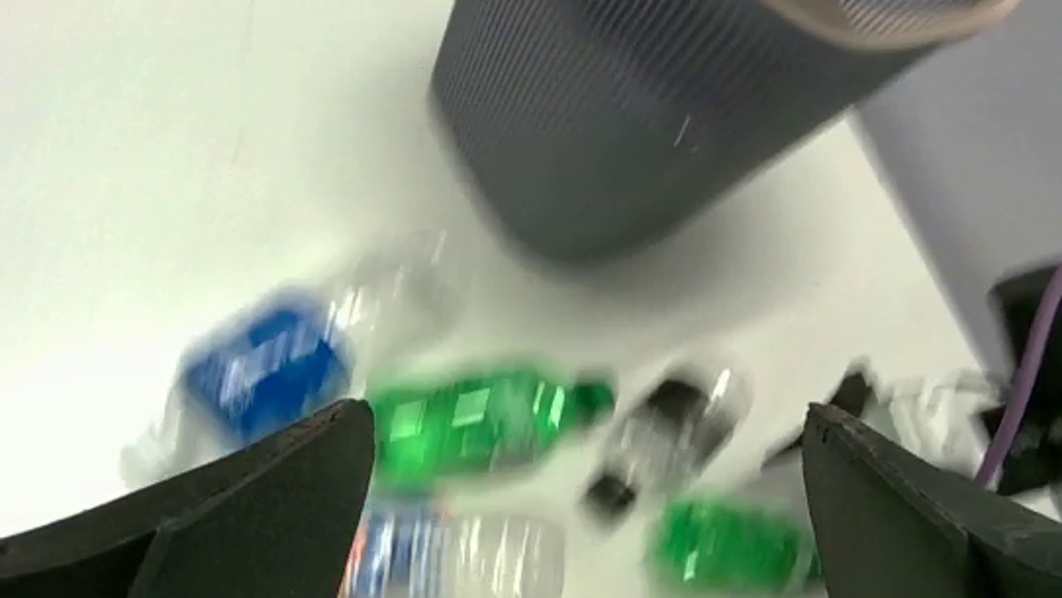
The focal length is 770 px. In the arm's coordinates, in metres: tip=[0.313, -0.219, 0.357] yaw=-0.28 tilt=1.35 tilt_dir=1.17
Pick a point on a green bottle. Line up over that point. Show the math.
Green bottle: pixel (473, 422)
Spot straight below the gripper: (312, 586)
Gap right in the picture ~ 0.066 m
Gap up in the picture ~ 0.089 m
Picture right, in the arm's axes = (cos(yaw), sin(yaw)) = (cos(-0.28), sin(-0.28)) = (0.961, -0.276)
Picture up, in the arm's axes = (-sin(yaw), cos(yaw)) = (0.276, 0.961)
Move = gap right * picture right + gap up * picture up = 0.066 * (0.961, -0.276) + 0.089 * (0.276, 0.961) = (0.088, 0.067) m
Goal = tip + move = (0.313, -0.219) + (0.088, 0.067) = (0.401, -0.152) m
Distance to move = sqrt(0.088**2 + 0.067**2) = 0.111 m
Lined up already (within 0.02 m)? 0.111 >= 0.02, so no
